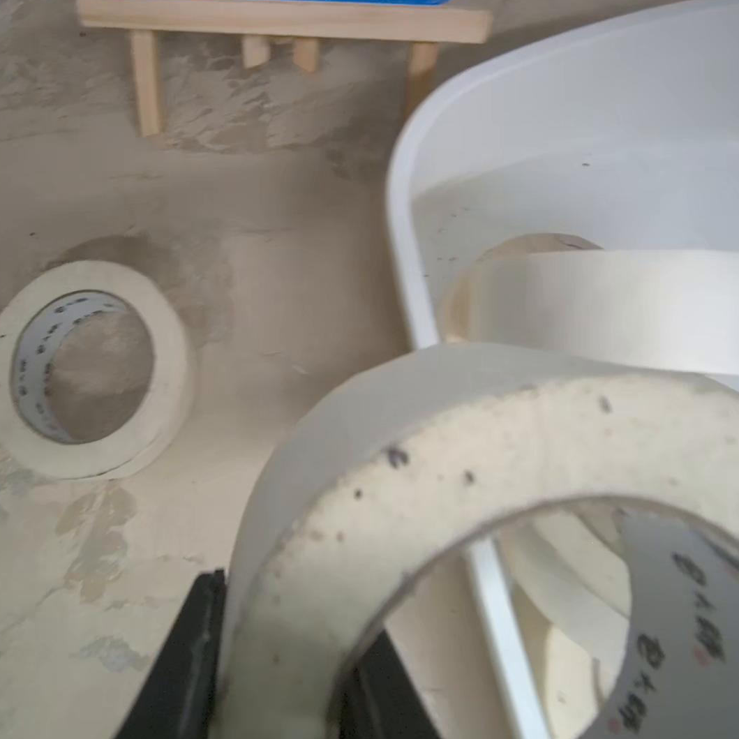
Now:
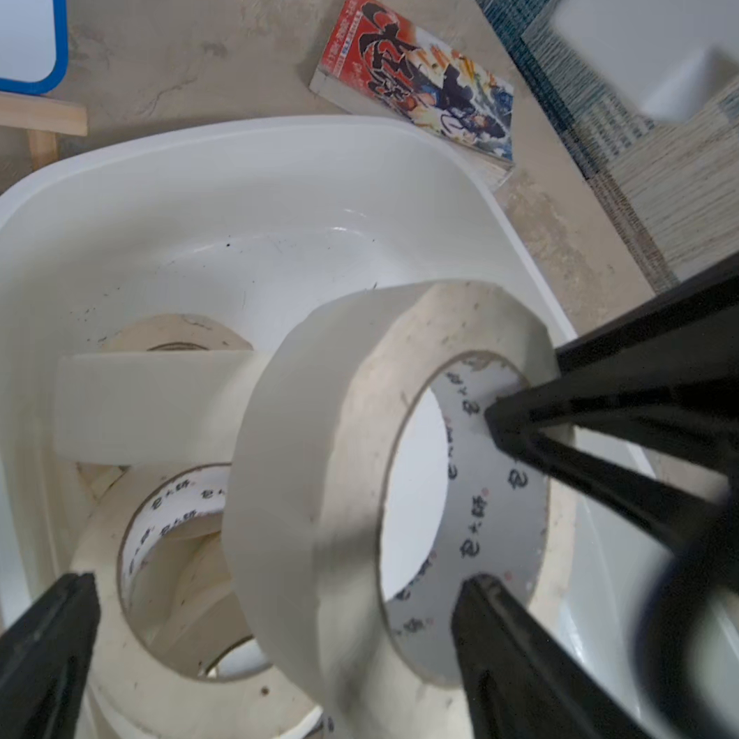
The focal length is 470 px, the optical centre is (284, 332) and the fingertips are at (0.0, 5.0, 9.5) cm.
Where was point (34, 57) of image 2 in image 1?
out of view
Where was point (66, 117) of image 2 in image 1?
[467, 24]
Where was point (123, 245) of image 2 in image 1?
[481, 163]
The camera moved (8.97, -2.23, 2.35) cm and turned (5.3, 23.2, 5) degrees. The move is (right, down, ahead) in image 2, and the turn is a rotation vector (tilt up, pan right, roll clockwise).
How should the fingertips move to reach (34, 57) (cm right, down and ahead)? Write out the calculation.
Match in image 1: out of view, so can't triangulate
Estimated depth ~ 23.1 cm
Right of the camera ~ -12.3 cm
Down from the camera ~ -12.7 cm
From the fingertips = (right, down, depth) - fingertips = (-12.3, -12.7, 23.1) - (0.0, 5.0, 9.5) = (-12.3, -17.7, 13.6) cm
If I closed now, would that point be between the fingertips? no
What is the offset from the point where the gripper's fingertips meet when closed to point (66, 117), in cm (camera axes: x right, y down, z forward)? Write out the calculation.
Match in image 1: (467, 24)
Lens distortion: small
With the camera's turn undone = (467, 24) rotated by (-5.3, -23.2, -5) degrees = (242, 93)
Shift in x = 242 - 66 = 176 px
Pixels from centre = 242 - 284 = -42 px
Depth = (focal length * move right - pixels from centre * move ahead) / shift = (470 * 8.97 - (-42) * 2.35) / 176 = (4215.9 - (-98.7)) / 176 = 4314.6 / 176 = 24.5 cm
Right of the camera ~ -11.3 cm
Down from the camera ~ -10.5 cm
From the fingertips = (right, down, depth) - fingertips = (-11.3, -10.5, 24.5) - (0.0, 5.0, 9.5) = (-11.3, -15.5, 15.0) cm
If I closed now, would that point be between the fingertips? no
